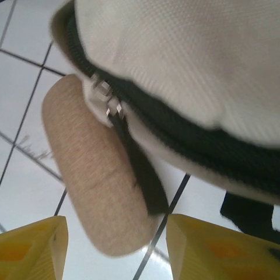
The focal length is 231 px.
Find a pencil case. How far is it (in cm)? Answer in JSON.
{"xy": [94, 175], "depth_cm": 17.3}
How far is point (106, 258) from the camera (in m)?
0.203
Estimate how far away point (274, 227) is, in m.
0.143
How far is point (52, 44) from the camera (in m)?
0.263
